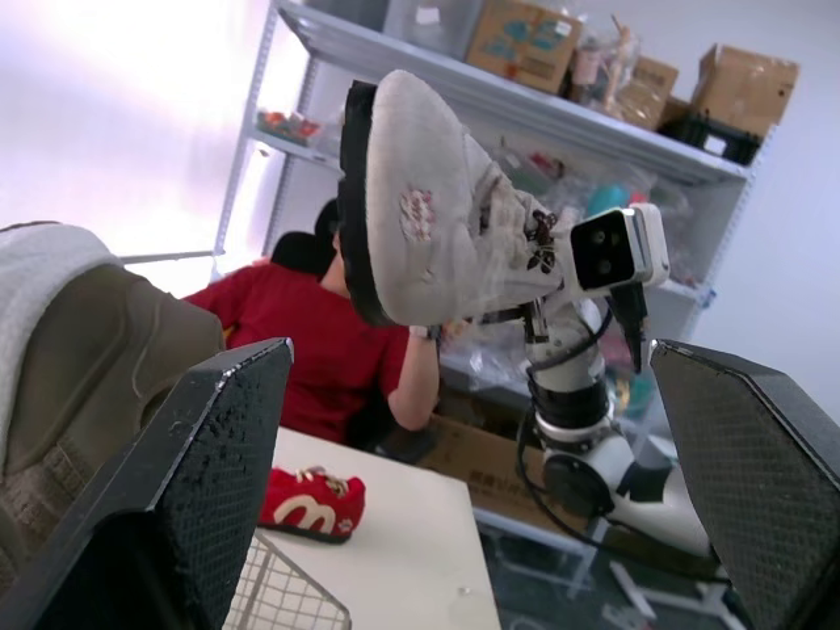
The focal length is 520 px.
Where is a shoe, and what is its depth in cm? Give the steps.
Position in the image: (310, 504)
Edge pixels: (306, 536), (322, 468)
Size in the image = sqrt((322 - 306)^2 + (536 - 468)^2) = 70 px
Actual size ≈ 7.2 cm
Depth = focal length * actual size / size in the image = 520 * 7.2 / 70 = 53.5 cm
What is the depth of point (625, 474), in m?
0.441
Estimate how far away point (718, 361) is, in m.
0.083
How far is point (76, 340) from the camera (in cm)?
21.3
